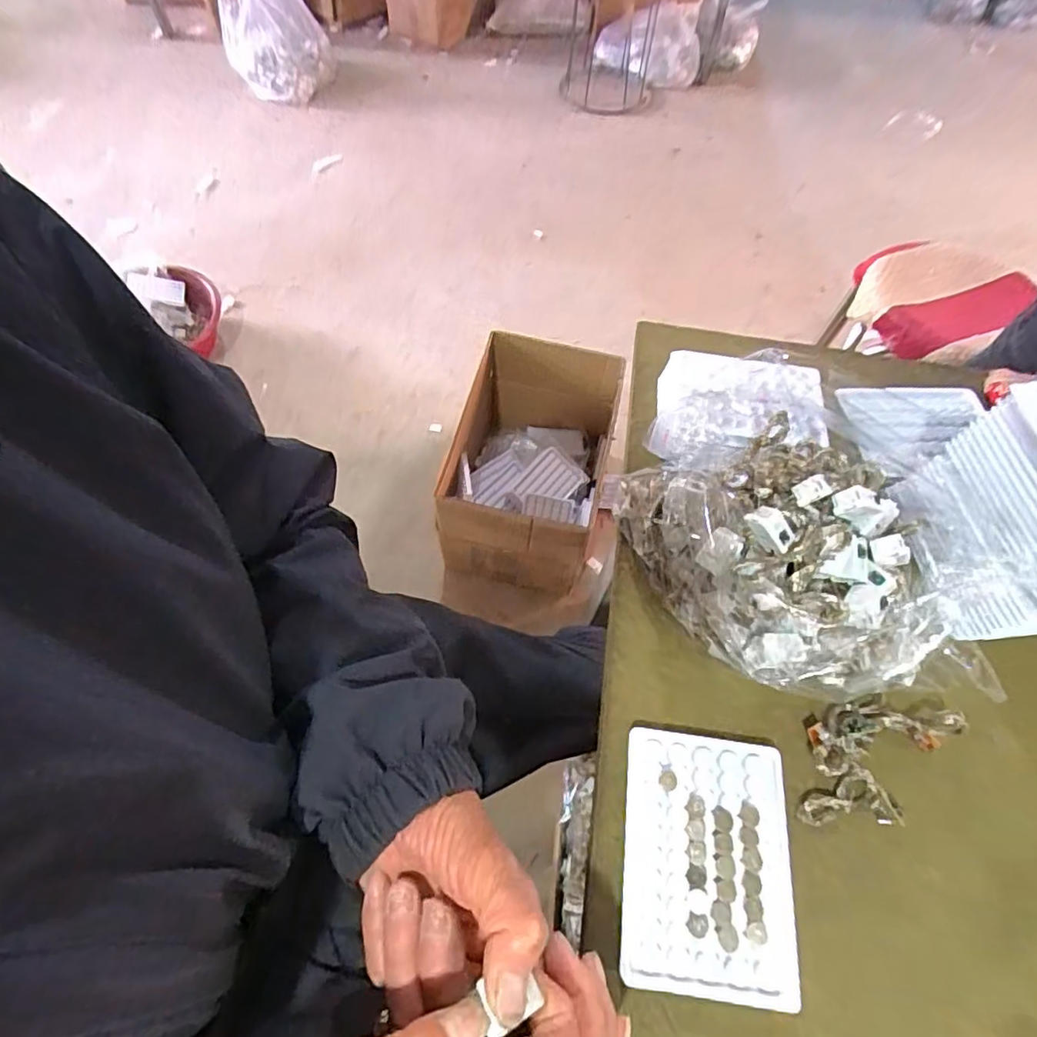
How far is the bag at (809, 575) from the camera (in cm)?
37.0
